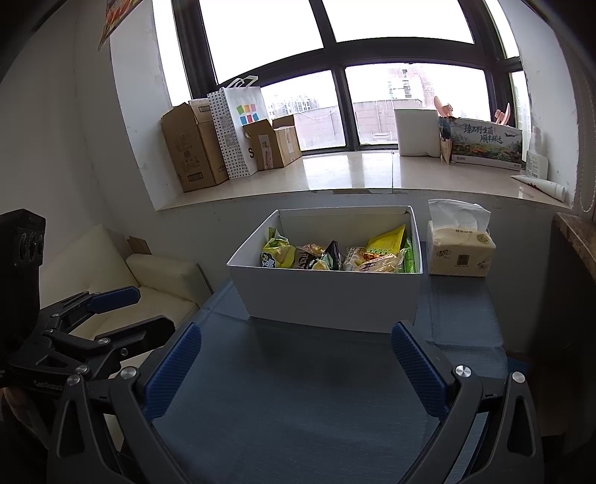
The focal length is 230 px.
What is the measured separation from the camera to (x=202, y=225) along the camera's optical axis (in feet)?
2.549

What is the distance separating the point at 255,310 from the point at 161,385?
333 millimetres

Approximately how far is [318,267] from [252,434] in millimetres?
270

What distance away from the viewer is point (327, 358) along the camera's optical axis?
30.9 cm

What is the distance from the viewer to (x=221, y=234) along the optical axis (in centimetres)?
76.3

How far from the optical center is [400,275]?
0.827 ft

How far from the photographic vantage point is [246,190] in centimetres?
69.8

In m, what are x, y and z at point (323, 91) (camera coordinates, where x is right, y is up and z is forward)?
(0.133, 0.758, 0.839)

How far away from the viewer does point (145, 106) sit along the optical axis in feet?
2.245

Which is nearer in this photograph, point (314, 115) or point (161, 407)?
point (161, 407)

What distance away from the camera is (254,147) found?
86.2 cm

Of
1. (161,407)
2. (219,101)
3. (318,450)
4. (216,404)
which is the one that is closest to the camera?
(161,407)

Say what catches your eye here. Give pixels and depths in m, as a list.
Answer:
- tissue pack (460, 246): 0.331 m
- snack packets (335, 253): 0.368 m

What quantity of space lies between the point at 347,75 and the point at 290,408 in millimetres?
1143

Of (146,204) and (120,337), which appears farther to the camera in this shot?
(146,204)

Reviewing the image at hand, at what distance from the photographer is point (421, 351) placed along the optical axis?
0.080m

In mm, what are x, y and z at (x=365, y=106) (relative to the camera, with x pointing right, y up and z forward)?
(318, 668, 816)

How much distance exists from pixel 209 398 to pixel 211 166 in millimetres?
833
